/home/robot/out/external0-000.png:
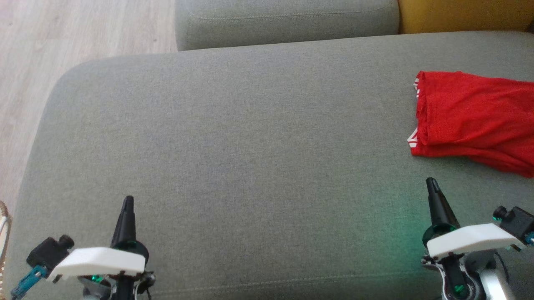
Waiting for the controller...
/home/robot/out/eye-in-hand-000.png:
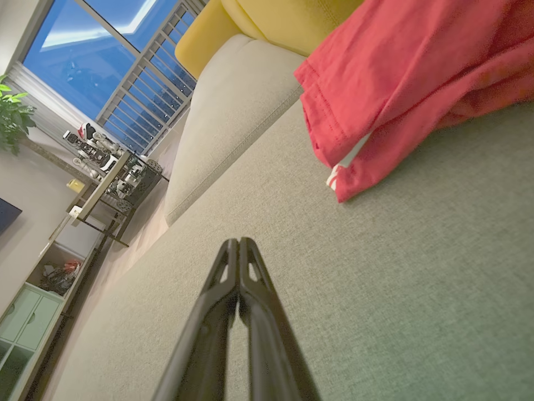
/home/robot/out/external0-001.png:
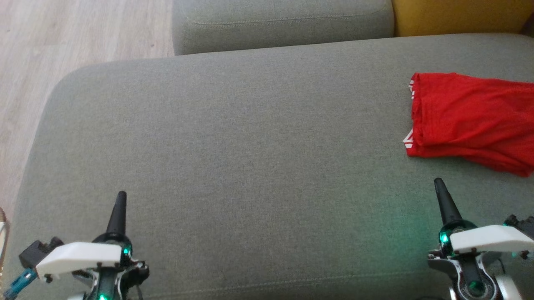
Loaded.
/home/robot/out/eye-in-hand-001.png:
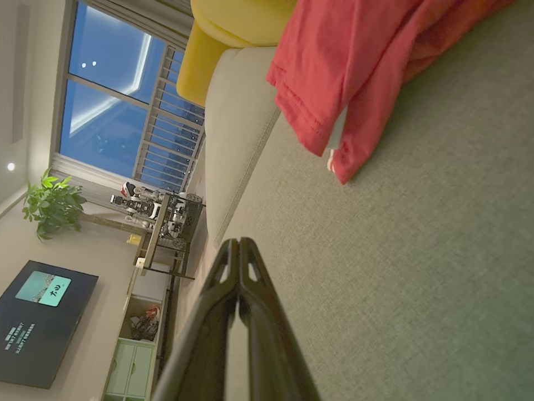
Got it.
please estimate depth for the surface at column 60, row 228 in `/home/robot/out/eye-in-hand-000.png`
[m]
2.227 m
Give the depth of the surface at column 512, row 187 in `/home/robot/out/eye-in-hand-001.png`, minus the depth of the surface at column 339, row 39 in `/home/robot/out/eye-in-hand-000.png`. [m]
-0.119 m
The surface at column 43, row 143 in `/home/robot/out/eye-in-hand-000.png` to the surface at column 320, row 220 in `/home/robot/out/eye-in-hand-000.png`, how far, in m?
3.908 m
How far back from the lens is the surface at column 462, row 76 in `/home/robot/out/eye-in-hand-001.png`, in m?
0.157 m
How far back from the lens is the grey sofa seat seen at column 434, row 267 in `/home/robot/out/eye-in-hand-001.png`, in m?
0.148 m
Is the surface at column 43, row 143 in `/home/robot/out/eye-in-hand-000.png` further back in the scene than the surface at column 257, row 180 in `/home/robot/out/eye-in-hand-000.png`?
yep
